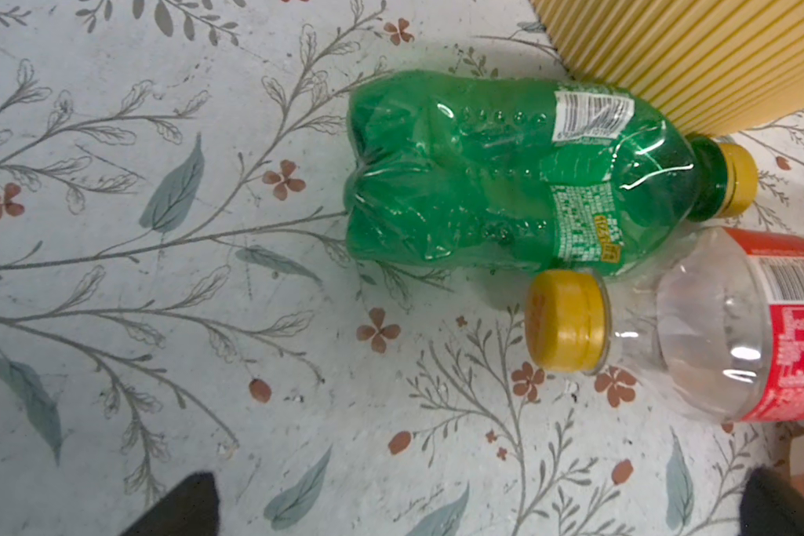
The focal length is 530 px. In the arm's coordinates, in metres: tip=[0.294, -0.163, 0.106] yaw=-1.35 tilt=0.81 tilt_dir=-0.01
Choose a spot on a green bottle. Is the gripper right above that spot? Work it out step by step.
Green bottle: at (536, 175)
Where the gripper would land: (405, 449)
Error right in the picture ~ 0.038 m
Error up in the picture ~ 0.084 m
Picture right, in the arm's axes = (cos(yaw), sin(yaw)) = (cos(-1.35), sin(-1.35)) = (0.219, -0.976)
Picture up, in the arm's axes = (-sin(yaw), cos(yaw)) = (0.976, 0.219)
Move = error right * picture right + error up * picture up = 0.038 * (0.219, -0.976) + 0.084 * (0.976, 0.219) = (0.090, -0.019) m
New position = tip + move = (0.294, -0.163) + (0.090, -0.019) = (0.384, -0.182) m
Distance to move = sqrt(0.090**2 + (-0.019)**2) = 0.092 m
Lined up (within 0.02 m)? 0.092 >= 0.02, so no
